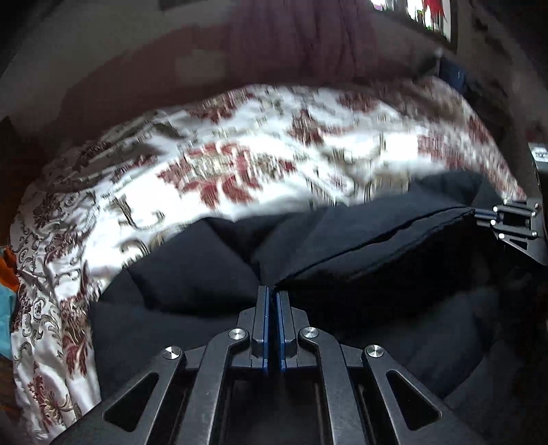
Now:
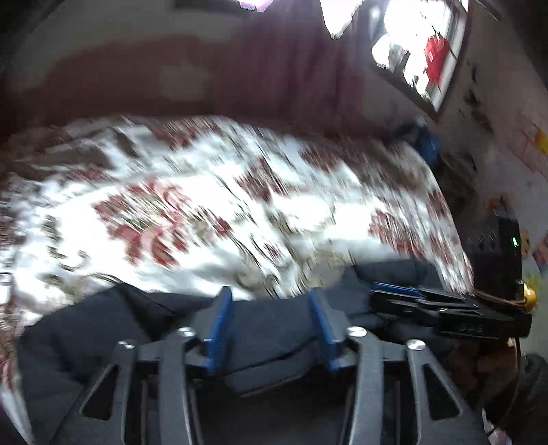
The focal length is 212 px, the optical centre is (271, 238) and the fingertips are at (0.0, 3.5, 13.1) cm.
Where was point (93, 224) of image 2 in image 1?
[162, 187]
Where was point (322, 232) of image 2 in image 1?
[377, 158]
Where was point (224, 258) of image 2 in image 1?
[295, 189]
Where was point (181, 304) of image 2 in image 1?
[271, 219]
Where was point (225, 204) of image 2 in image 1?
[283, 147]
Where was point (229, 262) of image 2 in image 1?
[300, 192]
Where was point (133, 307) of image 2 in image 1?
[222, 234]
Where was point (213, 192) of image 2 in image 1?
[267, 141]
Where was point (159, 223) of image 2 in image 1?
[226, 172]
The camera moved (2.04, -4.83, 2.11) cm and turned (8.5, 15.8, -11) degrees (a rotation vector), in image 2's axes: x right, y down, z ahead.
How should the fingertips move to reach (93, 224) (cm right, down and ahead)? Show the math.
In image 1: (162, 187)
Lens distortion: too large to triangulate
Depth ≈ 19.4 cm
Right of the camera ≈ -22.2 cm
Down from the camera ≈ -1.8 cm
From the fingertips = (right, down, depth) - fingertips = (-22.2, -1.8, 19.4) - (0.0, 3.5, 13.1) = (-22.2, -5.3, 6.3) cm
Between the fingers? no
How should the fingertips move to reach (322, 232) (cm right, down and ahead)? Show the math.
In image 1: (377, 158)
Lens distortion: too large to triangulate
Depth ≈ 34.0 cm
Right of the camera ≈ 8.4 cm
Down from the camera ≈ -0.9 cm
From the fingertips = (right, down, depth) - fingertips = (8.4, -0.9, 34.0) - (0.0, 3.5, 13.1) = (8.4, -4.4, 20.9) cm
Between the fingers? no
